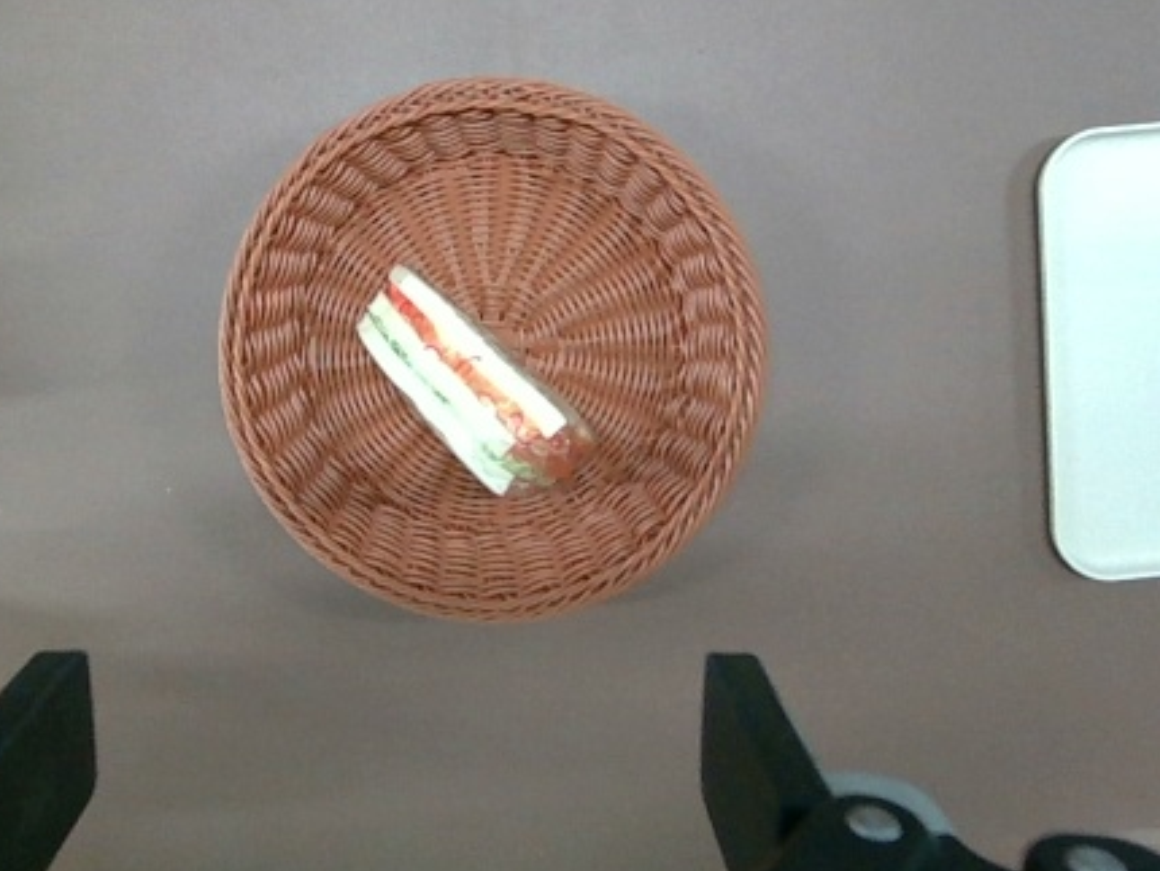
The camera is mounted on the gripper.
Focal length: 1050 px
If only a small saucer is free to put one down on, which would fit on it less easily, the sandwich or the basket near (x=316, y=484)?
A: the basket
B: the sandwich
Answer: A
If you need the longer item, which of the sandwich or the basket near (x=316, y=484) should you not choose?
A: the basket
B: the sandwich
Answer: B
